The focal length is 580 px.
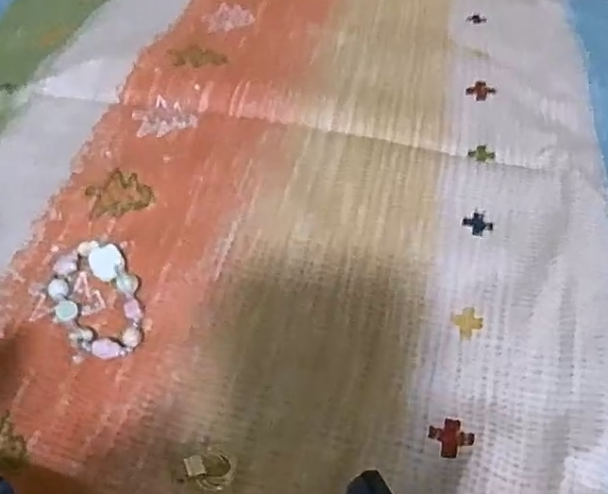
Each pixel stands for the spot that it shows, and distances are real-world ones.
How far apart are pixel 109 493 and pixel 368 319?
0.445ft

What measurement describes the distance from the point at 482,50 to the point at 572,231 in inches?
6.78

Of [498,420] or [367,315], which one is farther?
[367,315]

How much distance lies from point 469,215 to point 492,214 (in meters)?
0.01

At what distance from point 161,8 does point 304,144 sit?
0.21 metres

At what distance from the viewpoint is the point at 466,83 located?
0.37 metres

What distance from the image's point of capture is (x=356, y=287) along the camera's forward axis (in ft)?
0.89

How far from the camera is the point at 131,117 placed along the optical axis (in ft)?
1.16

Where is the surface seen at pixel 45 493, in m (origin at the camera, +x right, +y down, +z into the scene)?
(-0.104, 0.100, 0.205)

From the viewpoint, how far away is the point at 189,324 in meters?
0.26

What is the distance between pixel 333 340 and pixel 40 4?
0.43 metres

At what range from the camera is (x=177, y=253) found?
0.28 m

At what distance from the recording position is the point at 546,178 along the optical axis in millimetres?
315

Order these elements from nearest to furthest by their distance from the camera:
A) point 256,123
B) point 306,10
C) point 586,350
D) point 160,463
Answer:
point 160,463 < point 586,350 < point 256,123 < point 306,10

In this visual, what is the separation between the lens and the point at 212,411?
0.761ft

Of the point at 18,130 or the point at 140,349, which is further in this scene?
the point at 18,130

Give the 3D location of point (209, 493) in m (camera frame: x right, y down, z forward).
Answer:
(-0.035, 0.095, 0.209)

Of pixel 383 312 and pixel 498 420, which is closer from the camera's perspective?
pixel 498 420

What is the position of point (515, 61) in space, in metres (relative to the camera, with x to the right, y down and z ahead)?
(0.158, -0.138, 0.392)

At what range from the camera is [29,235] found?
29.1 centimetres

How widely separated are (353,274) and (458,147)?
11.4 cm

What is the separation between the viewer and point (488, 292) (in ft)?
0.88

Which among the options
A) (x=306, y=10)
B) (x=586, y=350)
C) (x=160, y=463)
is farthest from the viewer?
(x=306, y=10)
